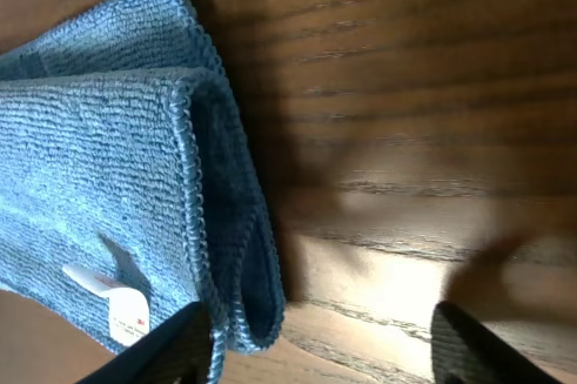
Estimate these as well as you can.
On which side, left or right, of the fingers is the blue cloth @ (101, 180)? From what I can see, left.
Figure out if the end effector must move up or down in its own image frame to point at the blue cloth @ (101, 180). Up, in the camera frame.
Is the fingertip distance to the tag @ (127, 301) shorter than 30 millimetres? nope
How far forward of the tool tip is the blue cloth @ (101, 180), along the tool axis? Something like 23 millimetres.
